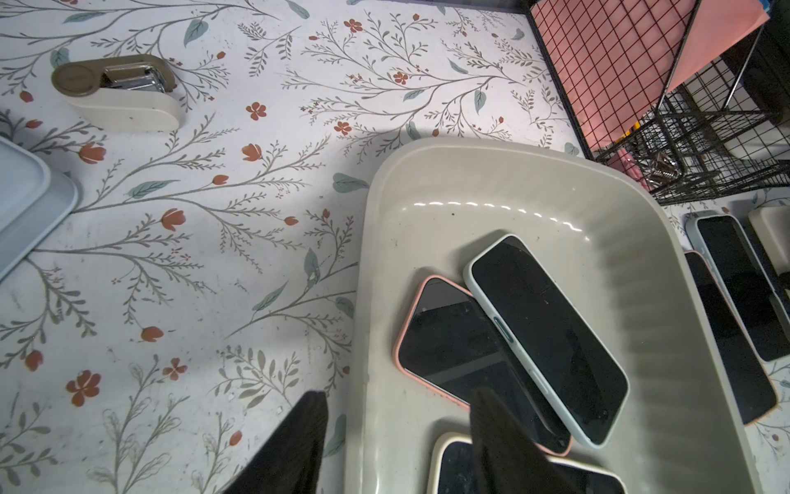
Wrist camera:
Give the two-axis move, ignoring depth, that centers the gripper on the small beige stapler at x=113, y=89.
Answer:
Left by 196 mm, then up by 92 mm
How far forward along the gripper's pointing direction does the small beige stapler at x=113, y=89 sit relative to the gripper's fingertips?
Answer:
156 mm
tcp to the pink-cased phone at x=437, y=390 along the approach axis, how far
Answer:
68 mm
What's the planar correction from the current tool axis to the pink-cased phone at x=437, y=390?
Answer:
Right by 30 mm, then down by 83 mm
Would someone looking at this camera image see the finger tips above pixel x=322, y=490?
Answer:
Yes
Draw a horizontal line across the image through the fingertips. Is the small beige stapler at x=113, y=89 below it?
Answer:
No
